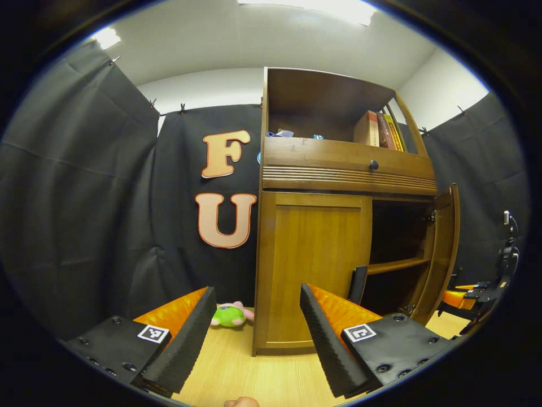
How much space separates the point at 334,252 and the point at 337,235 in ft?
0.161

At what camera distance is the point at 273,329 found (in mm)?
375

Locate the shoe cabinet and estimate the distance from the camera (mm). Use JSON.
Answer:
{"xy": [342, 169], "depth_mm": 430}

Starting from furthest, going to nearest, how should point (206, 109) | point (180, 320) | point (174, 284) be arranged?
point (206, 109), point (174, 284), point (180, 320)

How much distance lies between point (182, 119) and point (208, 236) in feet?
3.221

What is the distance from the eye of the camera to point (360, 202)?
0.420 meters

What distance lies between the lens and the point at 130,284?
1.878 ft

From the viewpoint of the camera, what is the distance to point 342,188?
420mm

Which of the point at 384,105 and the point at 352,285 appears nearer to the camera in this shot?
the point at 352,285

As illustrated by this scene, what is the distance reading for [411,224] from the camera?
535mm

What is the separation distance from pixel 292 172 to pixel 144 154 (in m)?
0.889

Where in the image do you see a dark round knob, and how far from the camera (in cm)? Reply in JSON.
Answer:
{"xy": [373, 165], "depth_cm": 41.2}

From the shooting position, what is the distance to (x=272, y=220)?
40.9 cm

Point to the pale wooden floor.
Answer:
[246,373]

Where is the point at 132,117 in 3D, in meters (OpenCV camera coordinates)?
(-0.757, -0.555, 0.678)

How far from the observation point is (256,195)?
963 millimetres

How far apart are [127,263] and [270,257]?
0.698m

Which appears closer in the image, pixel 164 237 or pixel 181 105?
pixel 164 237

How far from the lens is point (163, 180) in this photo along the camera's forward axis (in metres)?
0.912

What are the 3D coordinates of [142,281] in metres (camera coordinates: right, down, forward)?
(-0.619, 0.434, 0.640)
